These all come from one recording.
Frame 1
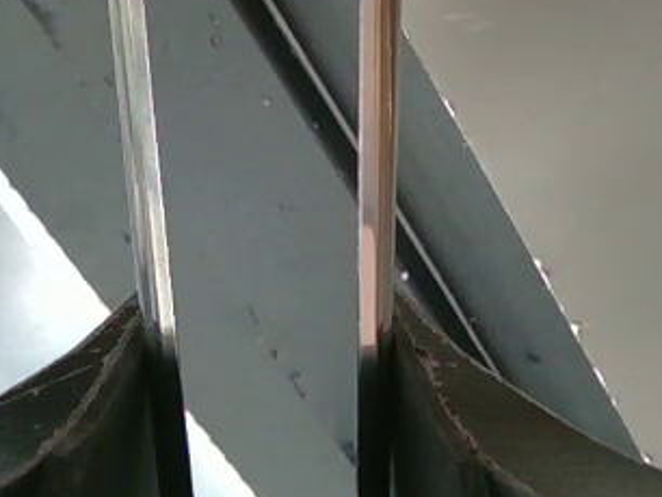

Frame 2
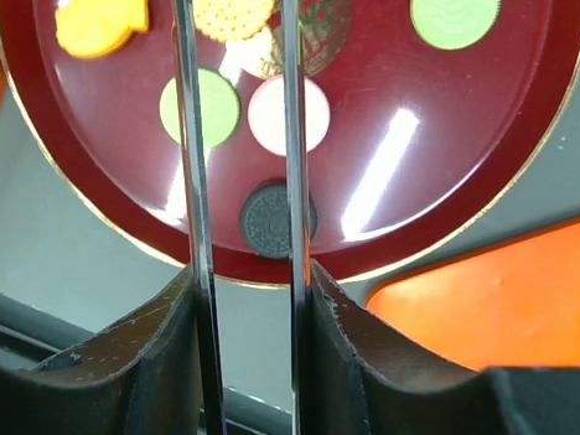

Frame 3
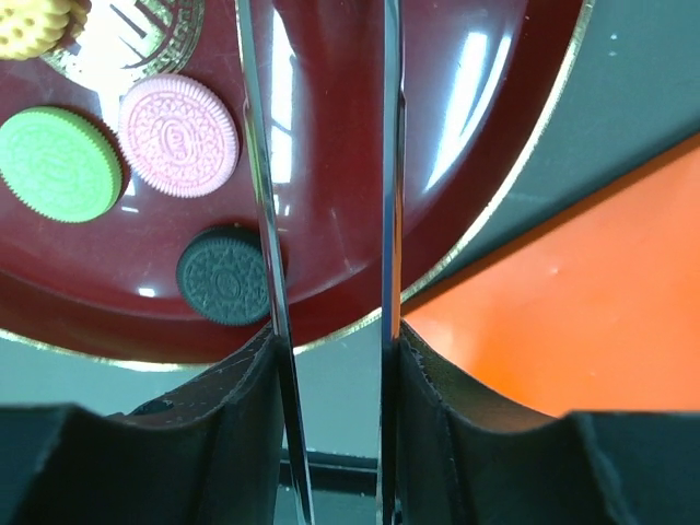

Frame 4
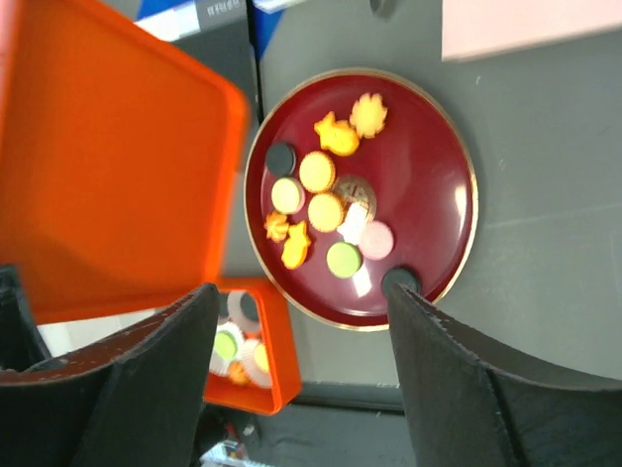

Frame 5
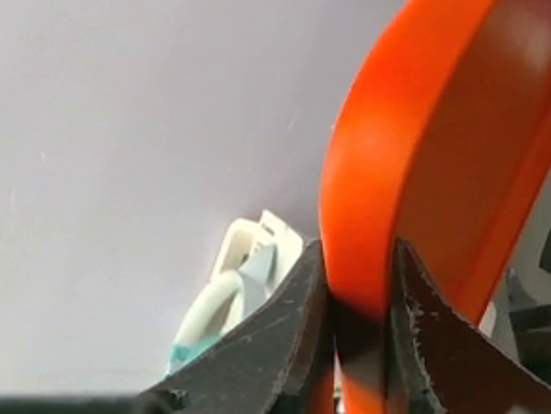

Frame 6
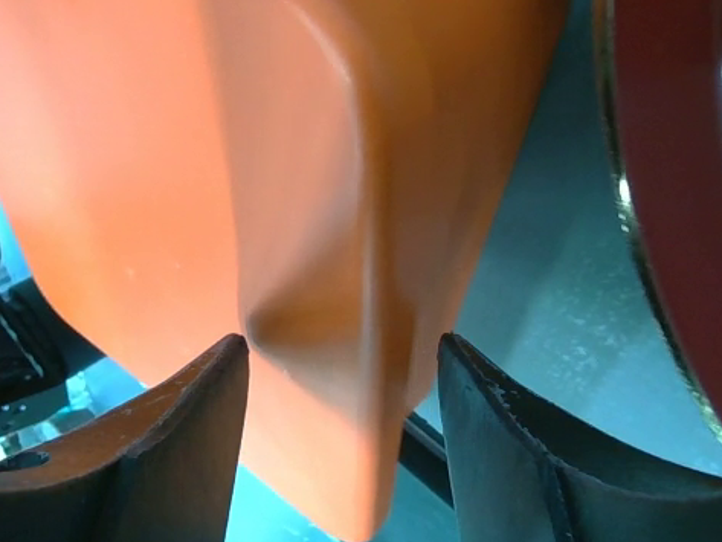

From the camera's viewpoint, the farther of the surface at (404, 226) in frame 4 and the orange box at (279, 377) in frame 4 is the orange box at (279, 377) in frame 4.
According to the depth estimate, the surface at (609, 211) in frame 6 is 14 cm from the camera.
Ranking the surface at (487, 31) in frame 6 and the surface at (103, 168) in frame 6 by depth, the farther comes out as the surface at (103, 168) in frame 6.
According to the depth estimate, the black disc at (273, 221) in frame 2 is 28 cm from the camera.
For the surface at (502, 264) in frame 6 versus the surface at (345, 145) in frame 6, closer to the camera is the surface at (345, 145) in frame 6.
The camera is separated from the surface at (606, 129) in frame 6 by 10 cm.
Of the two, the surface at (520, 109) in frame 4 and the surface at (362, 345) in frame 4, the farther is the surface at (362, 345) in frame 4.
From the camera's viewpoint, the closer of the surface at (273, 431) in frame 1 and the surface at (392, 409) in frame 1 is the surface at (392, 409) in frame 1.
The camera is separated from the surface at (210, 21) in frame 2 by 25 cm.
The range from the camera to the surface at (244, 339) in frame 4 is 61 cm.
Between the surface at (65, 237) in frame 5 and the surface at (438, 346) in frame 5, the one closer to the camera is the surface at (438, 346) in frame 5.
